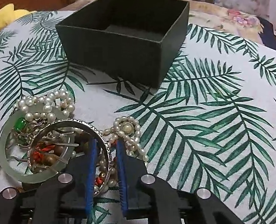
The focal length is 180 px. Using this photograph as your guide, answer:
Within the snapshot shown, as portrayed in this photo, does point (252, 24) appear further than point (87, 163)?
Yes

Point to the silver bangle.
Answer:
(78,124)

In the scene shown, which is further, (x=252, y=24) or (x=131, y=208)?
(x=252, y=24)

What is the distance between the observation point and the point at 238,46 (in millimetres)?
240

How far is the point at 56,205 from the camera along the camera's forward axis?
0.060 m

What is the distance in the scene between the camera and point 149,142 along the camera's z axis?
151 millimetres

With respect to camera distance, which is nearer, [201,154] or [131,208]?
[131,208]

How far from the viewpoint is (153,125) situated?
161 mm

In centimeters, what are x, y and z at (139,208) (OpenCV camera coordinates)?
(0.2, 4.2, 7.0)

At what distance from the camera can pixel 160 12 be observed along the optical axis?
9.11 inches

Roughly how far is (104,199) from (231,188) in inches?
3.93

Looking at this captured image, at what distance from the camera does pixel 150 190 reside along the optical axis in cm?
7.8

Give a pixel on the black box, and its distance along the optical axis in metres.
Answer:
[125, 39], 0.152 metres

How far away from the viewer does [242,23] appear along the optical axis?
946mm

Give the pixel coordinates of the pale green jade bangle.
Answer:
(2, 154)

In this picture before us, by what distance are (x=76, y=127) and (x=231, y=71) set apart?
19.4 centimetres

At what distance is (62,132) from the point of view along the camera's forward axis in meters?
0.131

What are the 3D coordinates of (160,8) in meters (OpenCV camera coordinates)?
(0.037, -0.147, 0.228)

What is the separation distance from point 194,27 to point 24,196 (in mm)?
313

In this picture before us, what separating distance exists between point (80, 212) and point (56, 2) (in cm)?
142.0

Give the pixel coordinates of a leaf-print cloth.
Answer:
[224,124]
